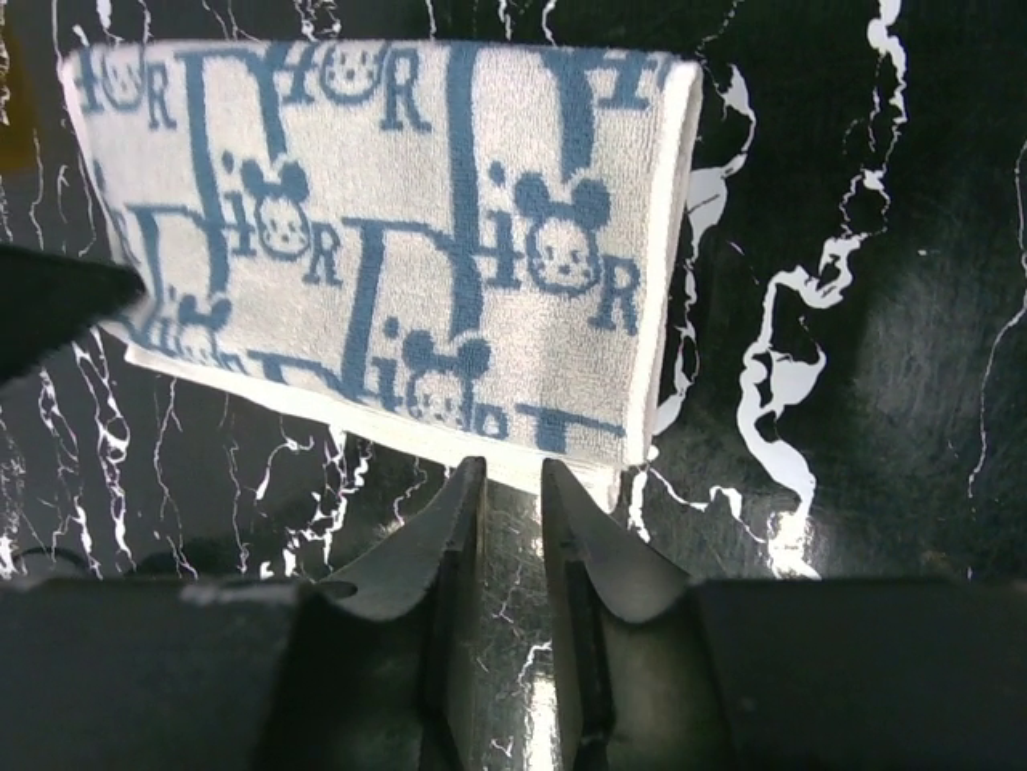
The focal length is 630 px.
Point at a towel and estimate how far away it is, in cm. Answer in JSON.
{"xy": [408, 244], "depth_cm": 21.2}
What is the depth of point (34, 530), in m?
0.384
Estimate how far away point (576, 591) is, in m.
0.092
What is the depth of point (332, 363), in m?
0.236
